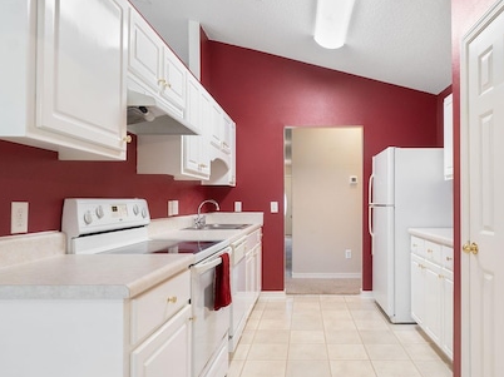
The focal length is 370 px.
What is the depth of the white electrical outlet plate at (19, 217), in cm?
150.2
